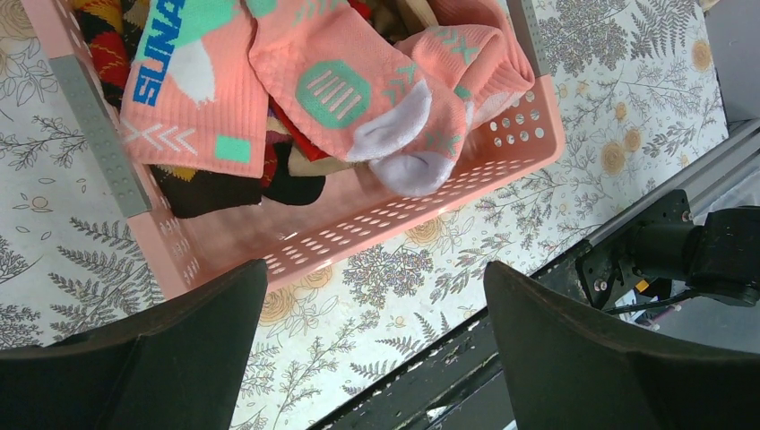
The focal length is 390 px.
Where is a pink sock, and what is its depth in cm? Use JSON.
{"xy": [194, 111], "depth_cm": 22.5}
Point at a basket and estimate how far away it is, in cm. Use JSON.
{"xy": [260, 233], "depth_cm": 29.2}
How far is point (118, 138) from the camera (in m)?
0.193
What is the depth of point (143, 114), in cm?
20.8
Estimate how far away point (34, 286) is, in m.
0.243
